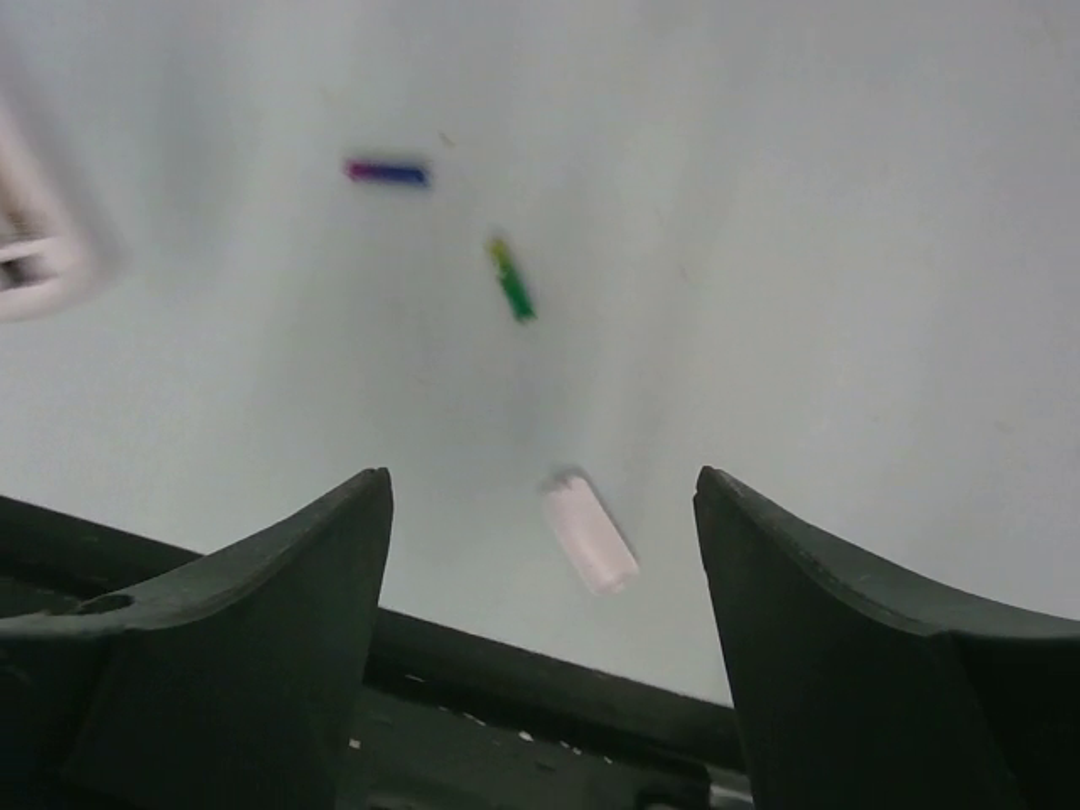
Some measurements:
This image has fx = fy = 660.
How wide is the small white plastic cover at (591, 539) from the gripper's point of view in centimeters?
2.7
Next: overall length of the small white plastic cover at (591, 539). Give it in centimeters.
6.8
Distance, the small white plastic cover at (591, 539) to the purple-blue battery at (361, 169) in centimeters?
22.7
